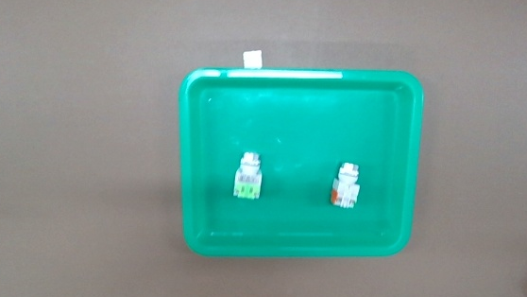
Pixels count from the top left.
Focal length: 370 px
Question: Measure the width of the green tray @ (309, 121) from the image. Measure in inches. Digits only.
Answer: 13.0

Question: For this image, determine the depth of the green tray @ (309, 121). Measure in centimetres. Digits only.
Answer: 52.8

